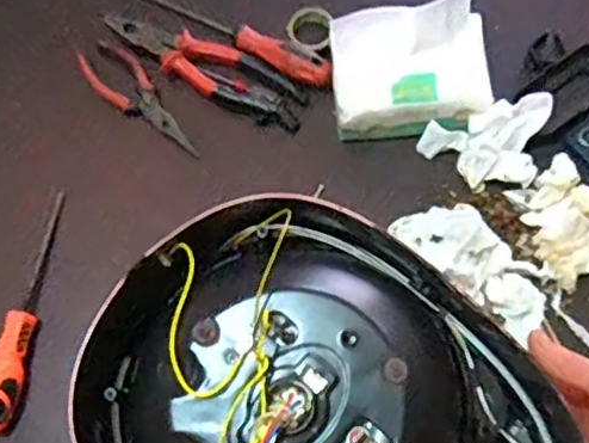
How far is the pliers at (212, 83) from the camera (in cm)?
68.8
